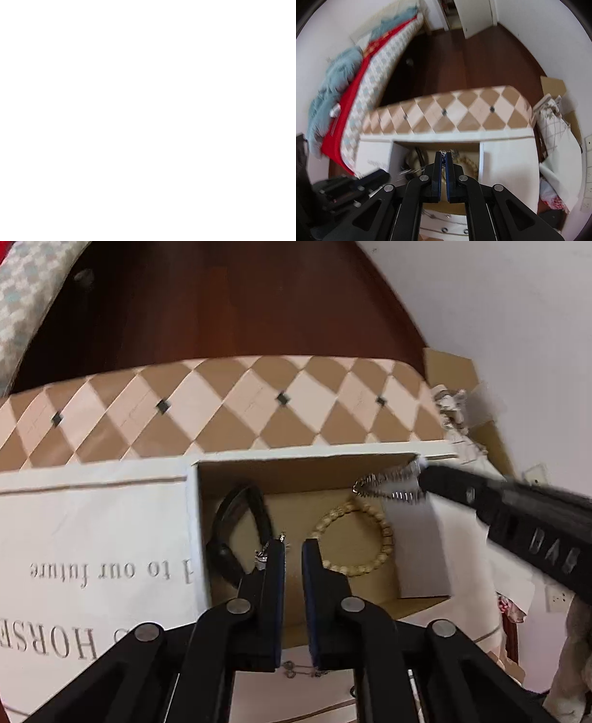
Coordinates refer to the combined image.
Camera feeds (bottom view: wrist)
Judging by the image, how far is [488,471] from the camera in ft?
2.338

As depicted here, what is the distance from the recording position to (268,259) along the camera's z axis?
1.109 m

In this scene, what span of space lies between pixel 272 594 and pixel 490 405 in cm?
94.7

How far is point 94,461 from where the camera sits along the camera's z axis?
0.226m

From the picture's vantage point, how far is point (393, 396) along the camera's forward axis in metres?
0.343

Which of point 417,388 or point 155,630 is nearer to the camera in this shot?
point 155,630

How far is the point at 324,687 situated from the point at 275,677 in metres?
0.046

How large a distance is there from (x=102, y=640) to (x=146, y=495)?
13.5 cm

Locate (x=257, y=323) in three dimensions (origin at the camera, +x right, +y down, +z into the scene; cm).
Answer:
(-13.5, -55.5, 93.3)

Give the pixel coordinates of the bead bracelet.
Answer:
[356, 536]

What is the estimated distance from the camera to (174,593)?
0.212 metres

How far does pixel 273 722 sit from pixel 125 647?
0.218 metres

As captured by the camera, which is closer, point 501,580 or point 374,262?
point 501,580

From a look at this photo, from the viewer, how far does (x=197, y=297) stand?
914mm

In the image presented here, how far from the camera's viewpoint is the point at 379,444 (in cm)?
31.1

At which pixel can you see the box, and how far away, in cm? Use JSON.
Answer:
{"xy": [238, 468], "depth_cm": 19.8}

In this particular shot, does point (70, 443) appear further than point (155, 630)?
Yes

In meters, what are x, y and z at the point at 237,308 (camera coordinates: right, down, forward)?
(-0.212, -0.631, 0.937)

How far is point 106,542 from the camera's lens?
0.209 metres
